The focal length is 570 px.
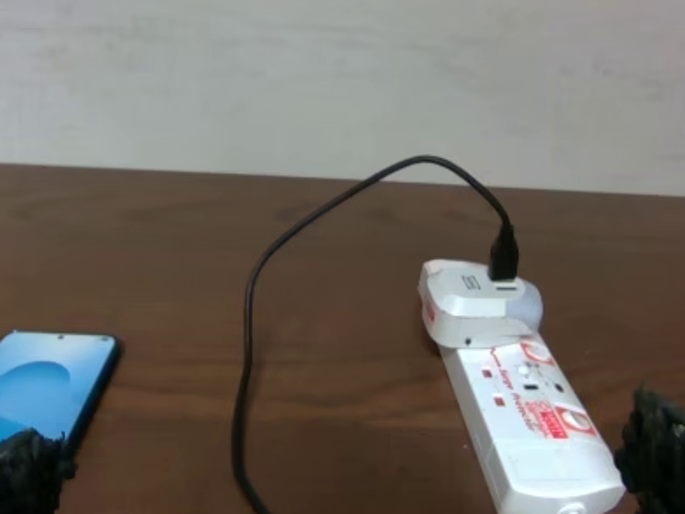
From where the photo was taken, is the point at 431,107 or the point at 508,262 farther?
the point at 431,107

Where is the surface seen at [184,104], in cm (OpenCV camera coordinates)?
(-15.9, -15.3, 56.4)

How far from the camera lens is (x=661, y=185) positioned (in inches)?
25.47

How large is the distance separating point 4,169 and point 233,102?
247 mm

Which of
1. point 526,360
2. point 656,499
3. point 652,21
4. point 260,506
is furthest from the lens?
point 652,21

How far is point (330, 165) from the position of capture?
608mm

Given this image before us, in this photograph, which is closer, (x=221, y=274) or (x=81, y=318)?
(x=81, y=318)

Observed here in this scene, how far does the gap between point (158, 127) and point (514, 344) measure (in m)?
0.408

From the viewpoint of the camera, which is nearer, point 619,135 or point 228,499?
point 228,499

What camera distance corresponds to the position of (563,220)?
58.2cm

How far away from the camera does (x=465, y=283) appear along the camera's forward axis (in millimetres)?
373

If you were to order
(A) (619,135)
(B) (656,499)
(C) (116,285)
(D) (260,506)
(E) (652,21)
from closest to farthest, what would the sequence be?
(B) (656,499)
(D) (260,506)
(C) (116,285)
(E) (652,21)
(A) (619,135)

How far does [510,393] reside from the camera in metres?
0.328

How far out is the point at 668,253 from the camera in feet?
1.777

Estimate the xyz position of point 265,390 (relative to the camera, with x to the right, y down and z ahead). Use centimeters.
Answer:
(-4.6, 8.0, 33.9)

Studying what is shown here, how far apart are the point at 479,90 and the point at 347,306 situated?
0.954 feet

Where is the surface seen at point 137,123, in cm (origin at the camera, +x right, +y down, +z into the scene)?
(-20.9, -13.6, 57.0)

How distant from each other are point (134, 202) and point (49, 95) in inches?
5.72

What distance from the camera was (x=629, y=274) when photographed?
502mm

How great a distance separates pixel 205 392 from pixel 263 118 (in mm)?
330

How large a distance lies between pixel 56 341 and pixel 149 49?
31.6 cm

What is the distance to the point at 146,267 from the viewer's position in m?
0.438

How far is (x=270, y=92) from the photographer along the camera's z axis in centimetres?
56.5
